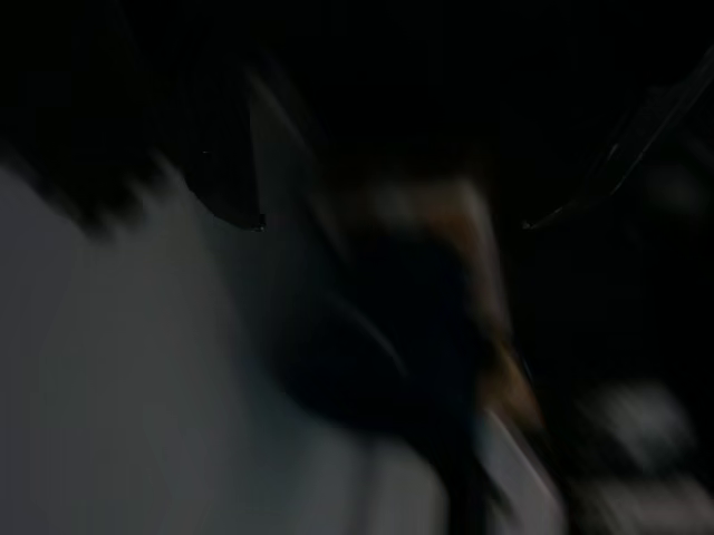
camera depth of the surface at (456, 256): 103 millimeters
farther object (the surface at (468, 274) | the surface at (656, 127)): The surface at (468, 274)
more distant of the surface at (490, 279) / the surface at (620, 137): The surface at (490, 279)
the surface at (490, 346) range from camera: 113 millimeters
